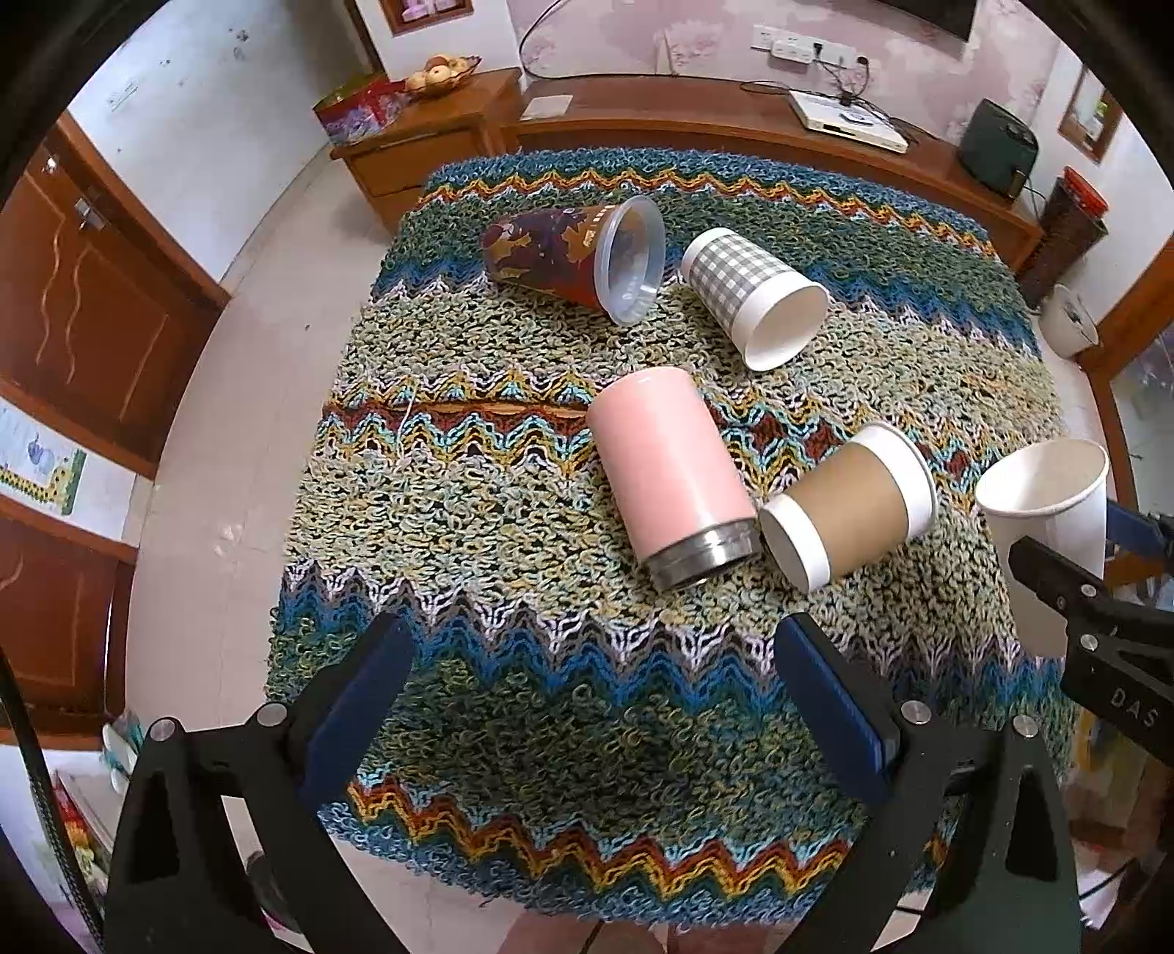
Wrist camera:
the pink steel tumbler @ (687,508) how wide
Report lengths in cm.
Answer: 5.8
